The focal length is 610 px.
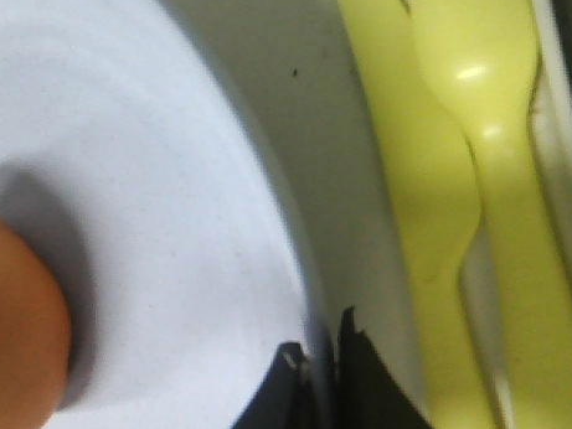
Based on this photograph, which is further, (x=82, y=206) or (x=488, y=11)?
(x=82, y=206)

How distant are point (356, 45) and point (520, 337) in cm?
8.1

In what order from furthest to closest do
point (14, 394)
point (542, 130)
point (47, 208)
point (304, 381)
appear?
point (47, 208) → point (14, 394) → point (542, 130) → point (304, 381)

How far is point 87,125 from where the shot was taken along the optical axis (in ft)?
0.530

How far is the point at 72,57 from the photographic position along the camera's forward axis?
0.518 ft

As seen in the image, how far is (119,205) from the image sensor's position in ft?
0.527

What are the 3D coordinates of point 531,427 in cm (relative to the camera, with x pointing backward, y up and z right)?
(-13.2, -4.7, 5.4)

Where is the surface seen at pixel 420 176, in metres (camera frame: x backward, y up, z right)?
(-0.146, 0.009, 0.032)

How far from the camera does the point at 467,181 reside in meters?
0.139

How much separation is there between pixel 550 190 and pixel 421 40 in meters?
0.045

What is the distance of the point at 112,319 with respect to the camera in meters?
0.166

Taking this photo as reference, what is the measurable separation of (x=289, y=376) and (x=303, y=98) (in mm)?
92

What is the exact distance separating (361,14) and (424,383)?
9.3 centimetres

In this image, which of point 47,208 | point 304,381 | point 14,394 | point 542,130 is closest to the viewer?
point 304,381

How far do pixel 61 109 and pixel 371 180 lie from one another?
0.084 meters

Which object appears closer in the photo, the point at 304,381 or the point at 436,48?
the point at 304,381

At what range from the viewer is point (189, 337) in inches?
6.05

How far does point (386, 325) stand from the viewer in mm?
155

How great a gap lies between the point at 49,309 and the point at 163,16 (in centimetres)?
8.2

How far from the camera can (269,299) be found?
0.457 ft

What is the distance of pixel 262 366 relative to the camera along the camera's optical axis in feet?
0.467

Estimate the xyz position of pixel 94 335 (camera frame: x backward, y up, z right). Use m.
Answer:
(-0.170, -0.033, -0.052)

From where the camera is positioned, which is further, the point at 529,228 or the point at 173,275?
the point at 173,275
